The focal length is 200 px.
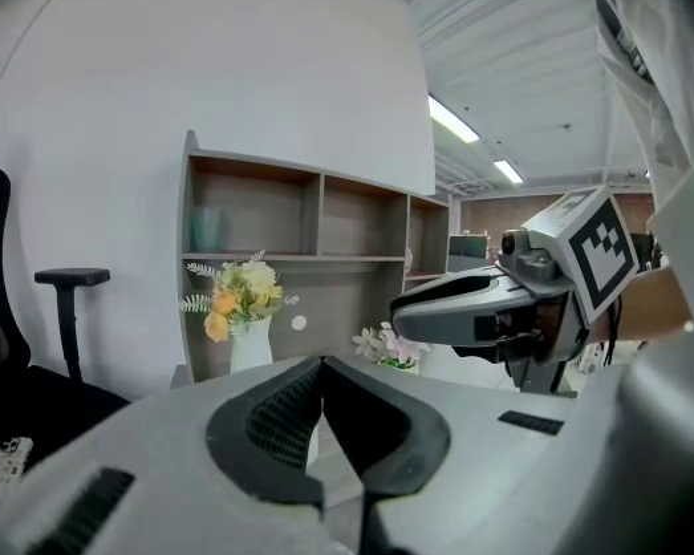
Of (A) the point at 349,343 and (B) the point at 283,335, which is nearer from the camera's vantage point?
(B) the point at 283,335

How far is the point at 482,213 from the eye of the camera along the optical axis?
16.073 ft

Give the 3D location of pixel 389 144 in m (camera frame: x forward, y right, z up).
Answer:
(0.698, 0.182, 0.524)

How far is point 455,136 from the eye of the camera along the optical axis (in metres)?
2.580

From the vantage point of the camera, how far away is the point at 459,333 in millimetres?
130

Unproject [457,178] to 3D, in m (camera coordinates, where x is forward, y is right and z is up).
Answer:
(4.346, 2.765, 2.351)

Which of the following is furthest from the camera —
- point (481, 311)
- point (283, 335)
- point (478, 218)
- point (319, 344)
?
point (478, 218)

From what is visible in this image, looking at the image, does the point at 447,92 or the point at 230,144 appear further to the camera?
the point at 447,92

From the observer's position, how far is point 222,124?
38.7cm

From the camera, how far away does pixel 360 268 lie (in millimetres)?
707

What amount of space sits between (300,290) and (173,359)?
0.439 m

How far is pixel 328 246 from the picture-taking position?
628mm

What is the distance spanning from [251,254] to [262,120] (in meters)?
0.409

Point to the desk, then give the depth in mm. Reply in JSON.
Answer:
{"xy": [304, 219], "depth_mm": 535}

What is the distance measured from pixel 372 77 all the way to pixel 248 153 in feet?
2.093

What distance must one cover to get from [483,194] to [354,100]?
225.47 inches

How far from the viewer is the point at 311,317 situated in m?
0.641

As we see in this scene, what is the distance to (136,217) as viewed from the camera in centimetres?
32.2
